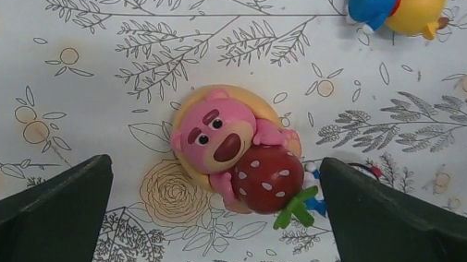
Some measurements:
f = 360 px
Prompt: Fingertips: closer than 1cm to the strawberry at (269, 181)? True or false?
Response: False.

Prompt: What distance lies between the yellow hat at (420, 1) and the tips of the gripper, in centimeters? Roughly is fine.
Response: 12cm.

